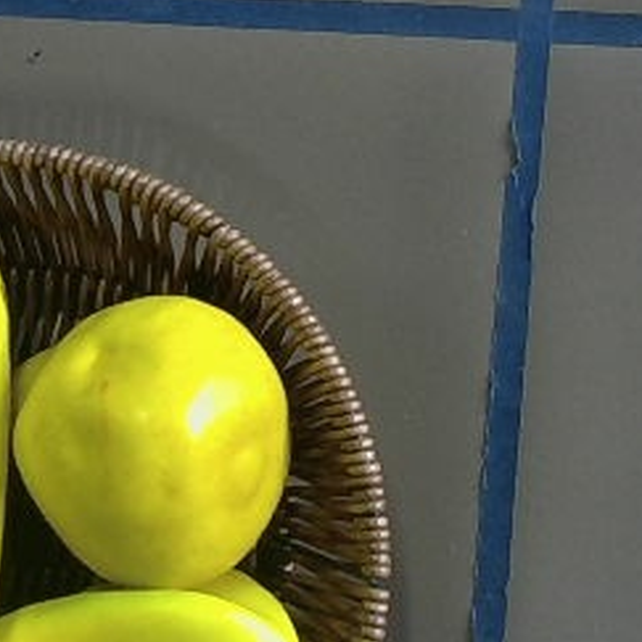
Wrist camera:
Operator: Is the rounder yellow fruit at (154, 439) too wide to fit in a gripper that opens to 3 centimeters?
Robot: yes
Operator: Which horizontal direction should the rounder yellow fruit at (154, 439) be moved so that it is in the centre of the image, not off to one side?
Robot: right
